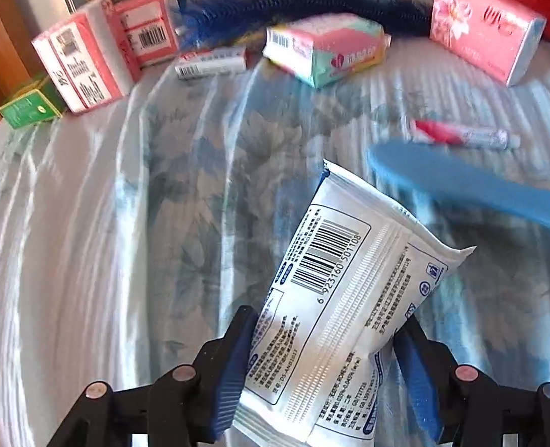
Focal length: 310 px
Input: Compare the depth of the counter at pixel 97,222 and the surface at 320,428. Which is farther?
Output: Probably the counter at pixel 97,222.
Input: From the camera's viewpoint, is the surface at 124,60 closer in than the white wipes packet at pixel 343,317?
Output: no
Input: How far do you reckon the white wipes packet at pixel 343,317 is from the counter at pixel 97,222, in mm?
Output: Estimated: 185 millimetres.
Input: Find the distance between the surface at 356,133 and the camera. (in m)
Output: 0.21 metres from the camera.
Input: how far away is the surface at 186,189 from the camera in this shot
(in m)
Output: Maybe 0.20 metres.
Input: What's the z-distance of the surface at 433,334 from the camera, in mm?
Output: The surface at 433,334 sits about 129 millimetres away.
